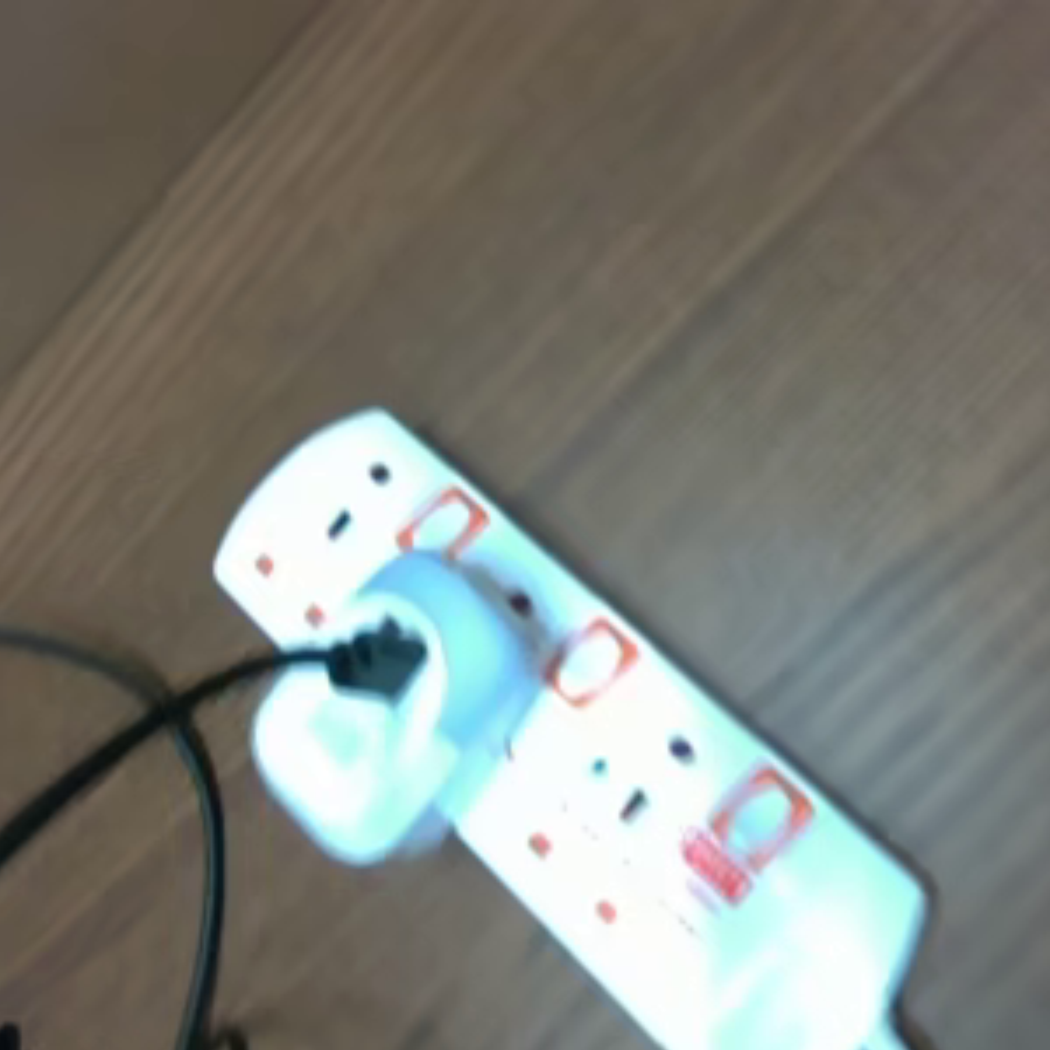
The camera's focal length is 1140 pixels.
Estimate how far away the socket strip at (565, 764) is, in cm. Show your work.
Real size ≈ 6.5 cm
Opposite edges: (478, 853), (668, 662)
Apparent size = √((668 - 478)² + (853 - 662)²) = 269 px
Distance = focal length × real size / apparent size = 1140 × 6.5 / 269 = 27.5 cm
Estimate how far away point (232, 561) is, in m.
0.311
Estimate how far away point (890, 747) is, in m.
0.271
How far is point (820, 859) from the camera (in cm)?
25.1
